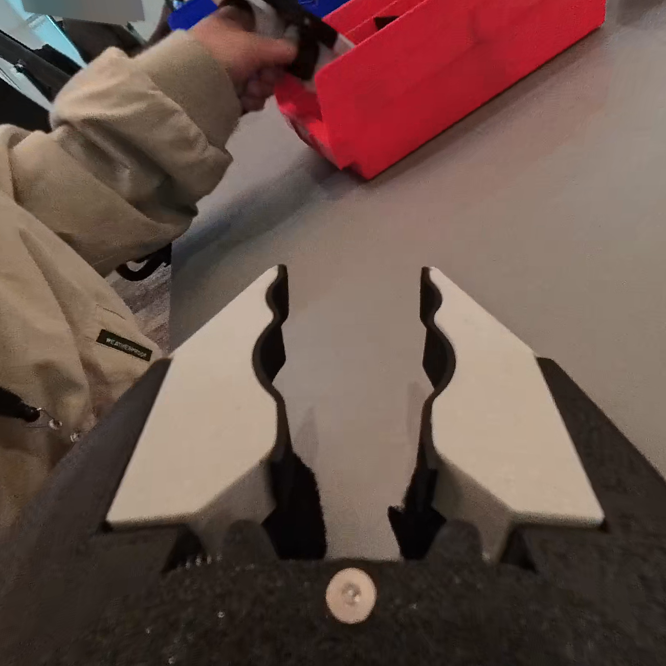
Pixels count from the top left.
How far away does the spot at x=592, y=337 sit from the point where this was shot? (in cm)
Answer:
18.0 centimeters
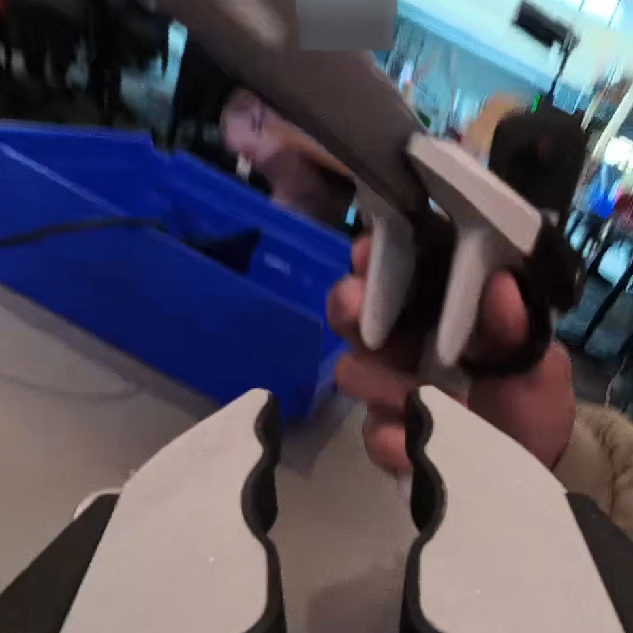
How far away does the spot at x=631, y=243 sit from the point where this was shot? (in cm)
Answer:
420.7 centimeters
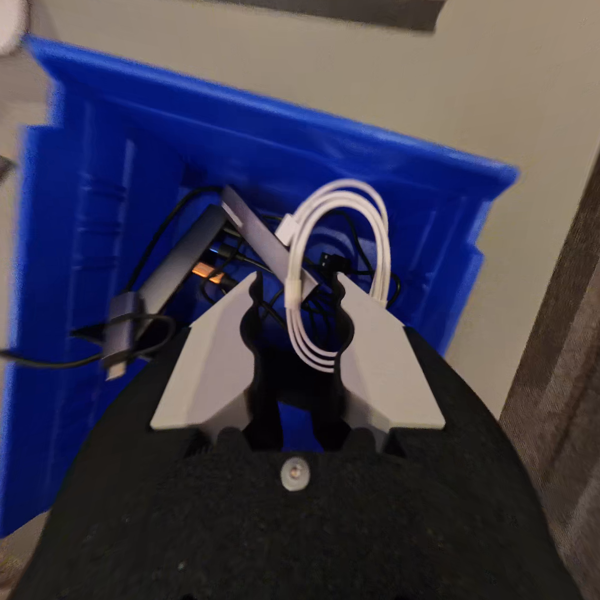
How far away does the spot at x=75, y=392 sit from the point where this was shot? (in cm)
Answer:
17.8 centimeters
